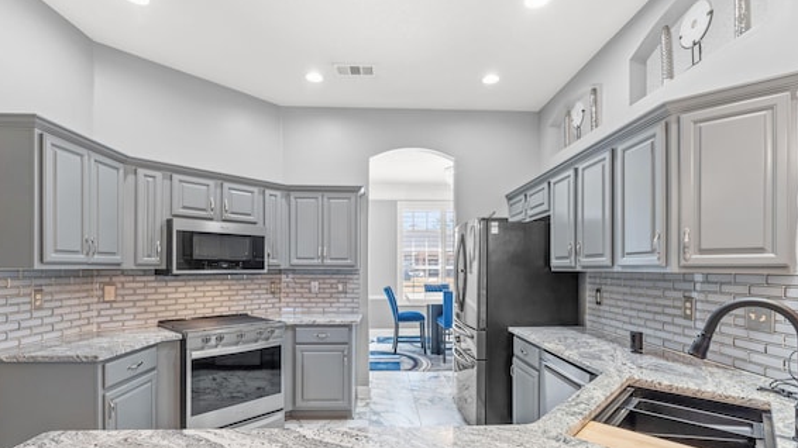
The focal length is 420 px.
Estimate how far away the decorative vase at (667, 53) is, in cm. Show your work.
Edges: (665, 25), (668, 80)
Actual size ≈ 32.3 cm
Size in pixels = √((668 − 665)² + (80 − 25)²) = 55 px
Depth = focal length × actual size ÷ size in pixels = 420 × 32.3 ÷ 55 = 246.7 cm
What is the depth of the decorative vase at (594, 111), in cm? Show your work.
Edges: (593, 87), (595, 129)
Actual size ≈ 32.0 cm
Size in pixels = √((595 − 593)² + (129 − 87)²) = 42 px
Depth = focal length × actual size ÷ size in pixels = 420 × 32.0 ÷ 42 = 320.0 cm
